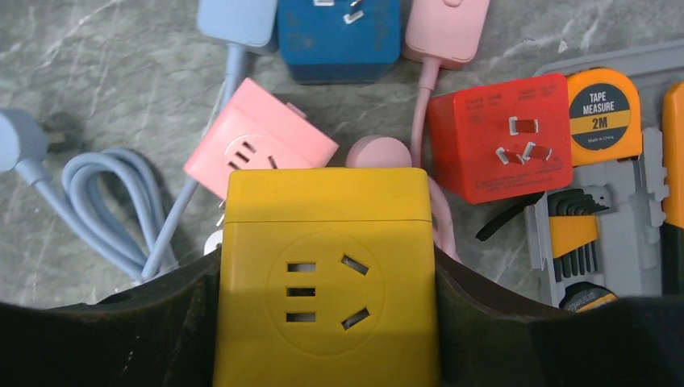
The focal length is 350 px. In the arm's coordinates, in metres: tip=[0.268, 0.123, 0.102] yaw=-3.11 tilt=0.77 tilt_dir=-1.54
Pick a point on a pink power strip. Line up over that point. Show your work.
Pink power strip: pixel (262, 136)
Where the gripper would land: (334, 235)
Gap right in the picture ≈ -0.038 m
Gap up in the picture ≈ 0.044 m
Picture right, in the arm's axes = (cos(yaw), sin(yaw)) = (cos(-3.11), sin(-3.11)) = (-1.000, -0.032)
Picture up, in the arm's axes = (-sin(yaw), cos(yaw)) = (0.032, -1.000)
Move = gap right · picture right + gap up · picture up = -0.038 · (-1.000, -0.032) + 0.044 · (0.032, -1.000) = (0.039, -0.043) m
Goal = tip + move = (0.268, 0.123) + (0.039, -0.043) = (0.307, 0.080) m
Length of the move = √(0.039² + (-0.043)²) = 0.058 m
Already lined up (within 0.02 m)? 0.058 ≥ 0.02, so no
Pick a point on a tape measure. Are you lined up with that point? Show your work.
Tape measure: pixel (602, 90)
Where the gripper would land: (334, 235)
Gap right in the picture ≈ 0.159 m
Gap up in the picture ≈ 0.073 m
Picture right, in the arm's axes = (cos(yaw), sin(yaw)) = (cos(-3.11), sin(-3.11)) = (-1.000, -0.032)
Picture up, in the arm's axes = (-sin(yaw), cos(yaw)) = (0.032, -1.000)
Move = gap right · picture right + gap up · picture up = 0.159 · (-1.000, -0.032) + 0.073 · (0.032, -1.000) = (-0.157, -0.078) m
Goal = tip + move = (0.268, 0.123) + (-0.157, -0.078) = (0.111, 0.045) m
Length of the move = √((-0.157)² + (-0.078)²) = 0.175 m
Lined up (within 0.02 m)? 0.175 ≥ 0.02, so no
